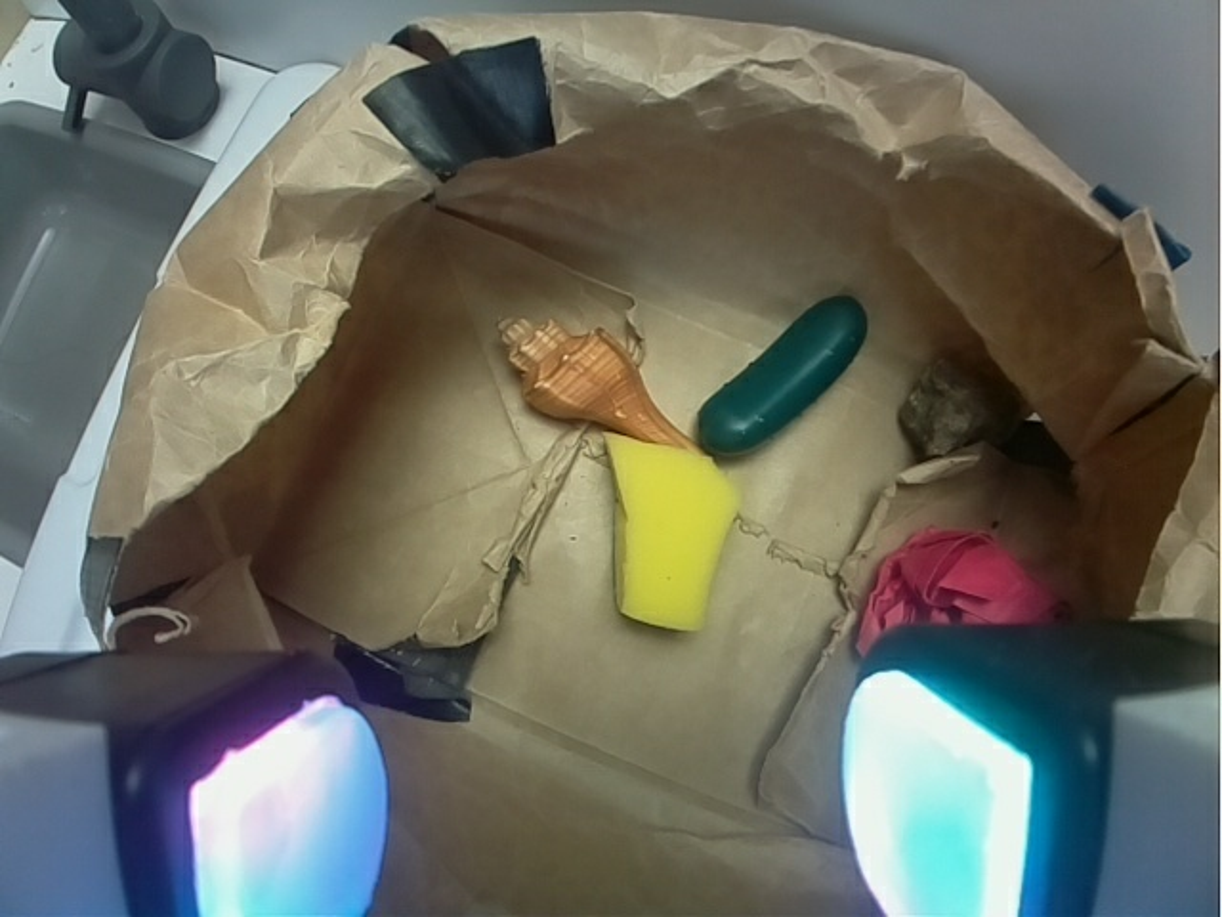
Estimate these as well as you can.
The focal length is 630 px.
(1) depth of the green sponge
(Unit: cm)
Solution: Roughly 19.2 cm from the viewpoint.
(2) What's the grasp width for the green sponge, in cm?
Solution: It's about 3.6 cm across.
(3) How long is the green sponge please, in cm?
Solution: That's around 5.6 cm.
